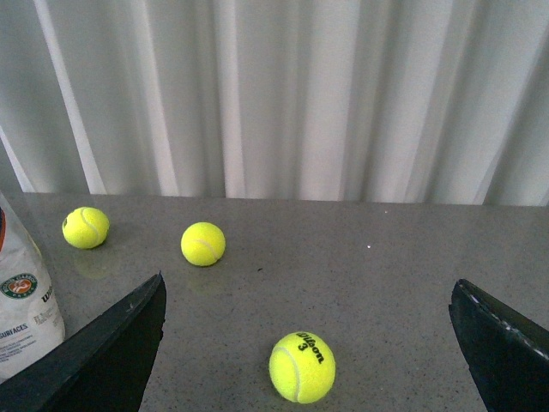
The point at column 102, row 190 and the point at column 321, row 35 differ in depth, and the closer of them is the point at column 321, row 35.
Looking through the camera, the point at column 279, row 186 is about 73.4 centimetres away.
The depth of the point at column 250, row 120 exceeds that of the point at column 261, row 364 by 24.4 centimetres.
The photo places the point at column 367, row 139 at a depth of 68.2 centimetres.
